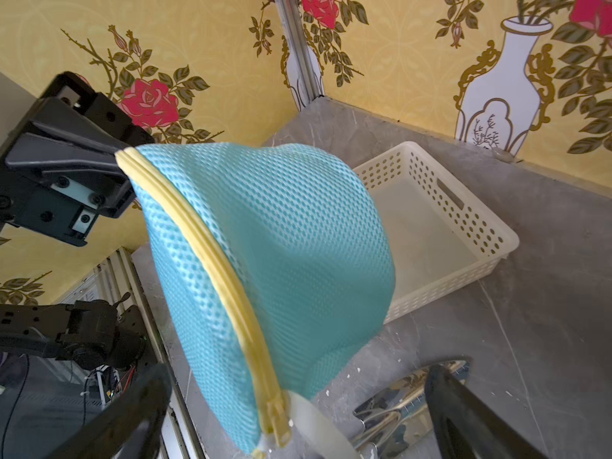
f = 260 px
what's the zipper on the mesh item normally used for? opening and closing it
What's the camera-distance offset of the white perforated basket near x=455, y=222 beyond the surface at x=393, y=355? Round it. 6 centimeters
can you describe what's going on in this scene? a black robot gripper is holding up a light blue mesh bag with a yellow zipper over a grey marbled surface. behind it there's a white plastic basket, and some shiny metal utensils lie nearby. the walls are yellow with red flowers and white vases on them.
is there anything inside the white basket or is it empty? it looks empty
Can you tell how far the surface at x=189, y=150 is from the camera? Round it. 13 centimeters
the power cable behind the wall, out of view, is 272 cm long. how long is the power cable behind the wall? 272 cm
